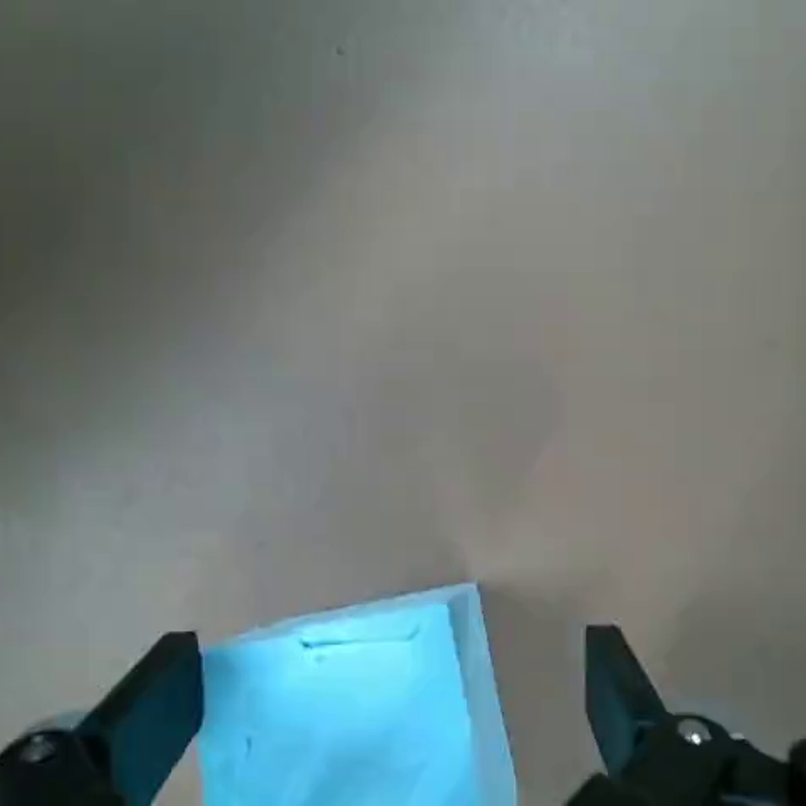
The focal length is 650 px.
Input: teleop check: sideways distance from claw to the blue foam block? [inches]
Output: left by 0.3
